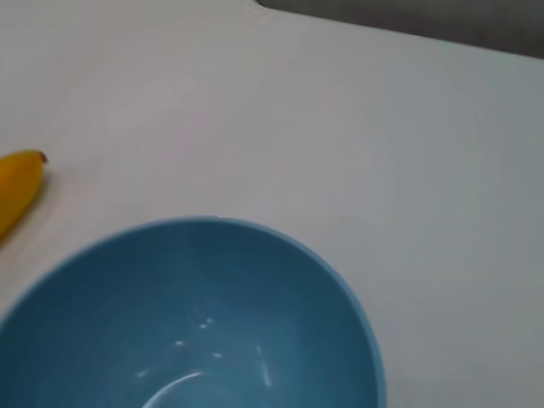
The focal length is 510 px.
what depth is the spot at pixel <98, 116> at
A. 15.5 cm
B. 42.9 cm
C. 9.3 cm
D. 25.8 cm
B

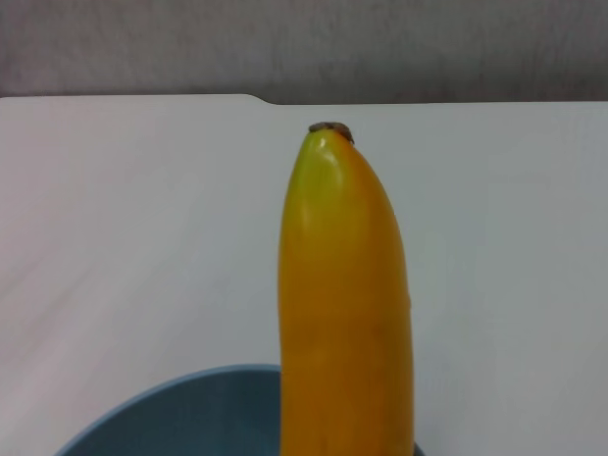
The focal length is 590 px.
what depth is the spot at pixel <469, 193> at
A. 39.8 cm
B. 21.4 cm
A

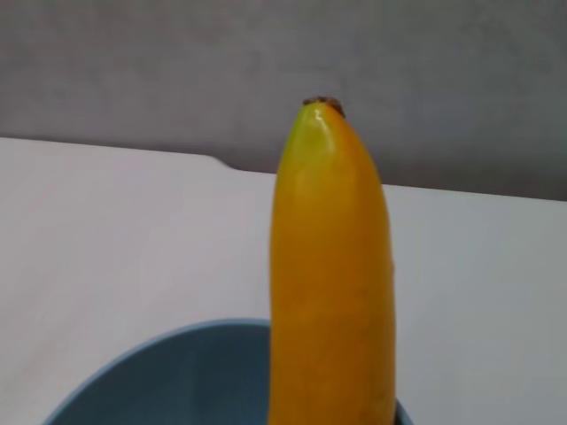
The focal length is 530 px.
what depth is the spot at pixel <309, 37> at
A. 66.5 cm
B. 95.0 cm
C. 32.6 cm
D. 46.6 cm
D

